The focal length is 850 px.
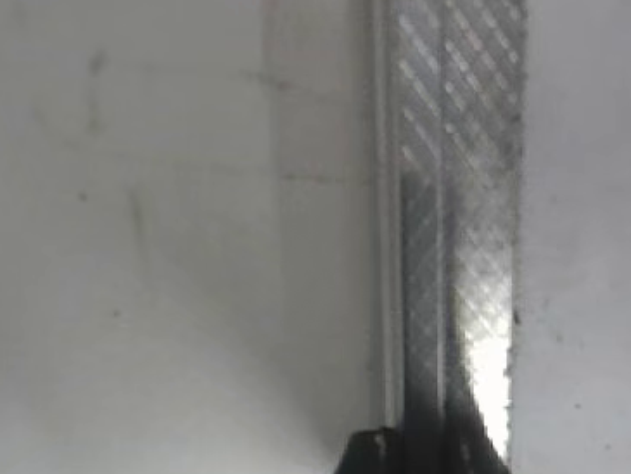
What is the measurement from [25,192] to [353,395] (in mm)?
52

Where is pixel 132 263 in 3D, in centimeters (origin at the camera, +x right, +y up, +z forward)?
(-2.4, -0.4, 11.5)

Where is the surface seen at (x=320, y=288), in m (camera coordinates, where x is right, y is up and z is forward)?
(0.001, -0.007, 0.117)

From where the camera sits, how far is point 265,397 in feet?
0.403

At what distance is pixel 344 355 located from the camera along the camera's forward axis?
0.121 meters

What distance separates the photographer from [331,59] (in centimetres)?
10.8

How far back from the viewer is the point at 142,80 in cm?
10.8

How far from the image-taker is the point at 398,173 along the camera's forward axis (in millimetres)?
110

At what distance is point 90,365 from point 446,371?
49 mm

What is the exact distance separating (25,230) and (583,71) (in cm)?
7.4

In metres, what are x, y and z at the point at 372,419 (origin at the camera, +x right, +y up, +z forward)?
(0.008, -0.027, 0.125)

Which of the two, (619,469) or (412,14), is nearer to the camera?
(412,14)

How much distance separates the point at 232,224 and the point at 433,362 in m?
0.033

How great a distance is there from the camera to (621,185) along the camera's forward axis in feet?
0.370

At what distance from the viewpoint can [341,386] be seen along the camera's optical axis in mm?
122

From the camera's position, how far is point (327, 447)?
12.6cm

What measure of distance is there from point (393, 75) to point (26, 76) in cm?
4.4

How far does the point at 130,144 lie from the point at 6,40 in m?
0.018

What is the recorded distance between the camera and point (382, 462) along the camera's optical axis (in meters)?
0.103
